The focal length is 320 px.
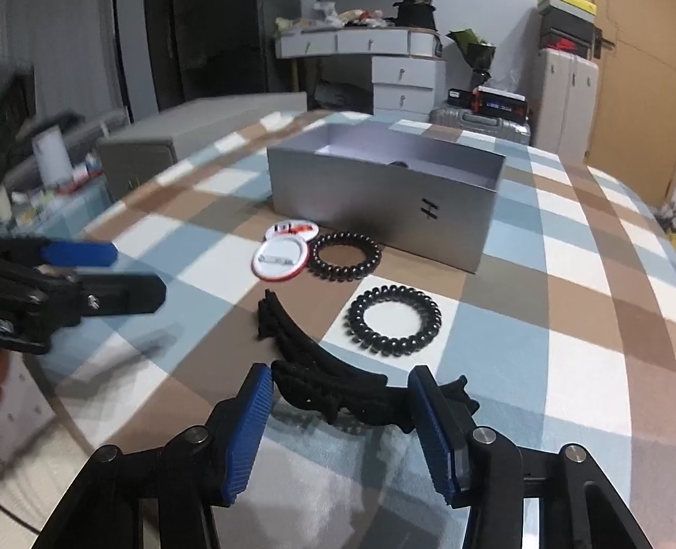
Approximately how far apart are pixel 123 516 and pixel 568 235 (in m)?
0.36

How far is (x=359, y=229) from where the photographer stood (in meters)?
0.25

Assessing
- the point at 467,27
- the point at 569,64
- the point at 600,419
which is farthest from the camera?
the point at 467,27

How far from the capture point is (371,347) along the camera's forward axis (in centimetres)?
16.8

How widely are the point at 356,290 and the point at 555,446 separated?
149 mm

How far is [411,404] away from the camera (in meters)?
0.10

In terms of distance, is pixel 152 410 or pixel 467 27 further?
pixel 467 27

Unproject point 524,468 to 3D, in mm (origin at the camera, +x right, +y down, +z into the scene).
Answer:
(48, 49, 61)

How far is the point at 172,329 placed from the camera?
0.596ft

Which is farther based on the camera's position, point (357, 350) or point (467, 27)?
point (467, 27)

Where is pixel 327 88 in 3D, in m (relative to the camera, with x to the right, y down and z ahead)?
(-0.070, -1.195, 1.822)

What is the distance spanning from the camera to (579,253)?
23.2cm

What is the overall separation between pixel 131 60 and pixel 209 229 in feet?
10.35

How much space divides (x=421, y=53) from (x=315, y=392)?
174.5 cm

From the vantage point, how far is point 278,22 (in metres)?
1.56

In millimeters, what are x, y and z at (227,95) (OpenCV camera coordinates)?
(-766, -1252, 1906)

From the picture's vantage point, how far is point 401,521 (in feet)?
0.32

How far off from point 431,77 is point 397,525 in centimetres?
174.0

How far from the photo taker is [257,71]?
5.561 ft

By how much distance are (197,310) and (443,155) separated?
9.38 inches

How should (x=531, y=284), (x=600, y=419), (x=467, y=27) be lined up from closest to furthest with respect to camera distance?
(x=600, y=419)
(x=531, y=284)
(x=467, y=27)

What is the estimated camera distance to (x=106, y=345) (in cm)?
16.9

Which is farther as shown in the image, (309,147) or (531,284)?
(309,147)
